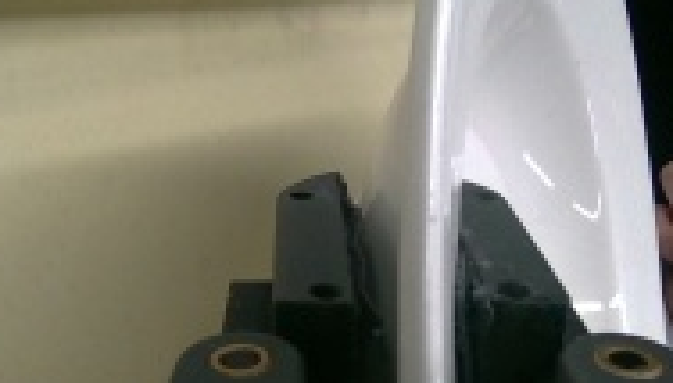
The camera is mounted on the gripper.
[request] please estimate depth for the plate near <520, 73>
Answer in a sentence.
[reply] The distance from the camera to the plate near <520, 73> is 19.2 cm.
[request] What's the depth of the point at <130, 173> in this frame? Answer in a sentence.
[reply] In camera coordinates, the point at <130, 173> has a depth of 14.5 cm.
[request] Less than 10 cm from the camera: is that where the point at <578, 252> is? Return a boolean.
[reply] false
[request] What distance is the point at <349, 123> from the camera at? Answer in a sentence.
[reply] From the viewpoint of this photo, the point at <349, 123> is 22.3 cm away.
[request] Compare the depth of the point at <374, 1> and the point at <291, 23>. Which is farther? Answer in a sentence.
[reply] In this photo, of the point at <374, 1> and the point at <291, 23>, the more distant one is the point at <374, 1>.
